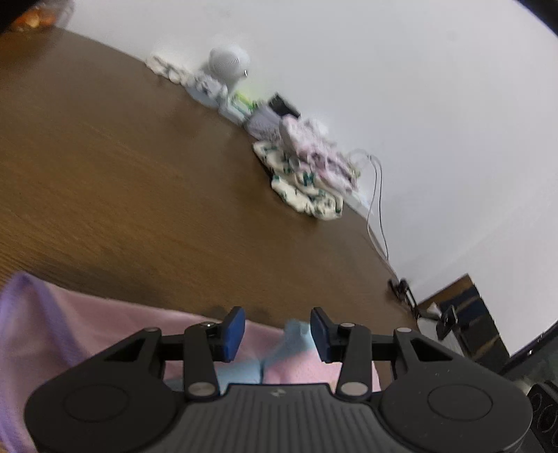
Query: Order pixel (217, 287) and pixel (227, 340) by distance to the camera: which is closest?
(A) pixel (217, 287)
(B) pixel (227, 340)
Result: B
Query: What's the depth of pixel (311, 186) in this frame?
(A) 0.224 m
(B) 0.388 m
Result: B
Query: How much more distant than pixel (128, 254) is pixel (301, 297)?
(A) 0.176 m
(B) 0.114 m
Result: B
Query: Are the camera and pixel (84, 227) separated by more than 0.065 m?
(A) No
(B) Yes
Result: B
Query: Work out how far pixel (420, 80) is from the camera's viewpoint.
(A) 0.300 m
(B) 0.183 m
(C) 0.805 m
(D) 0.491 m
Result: D
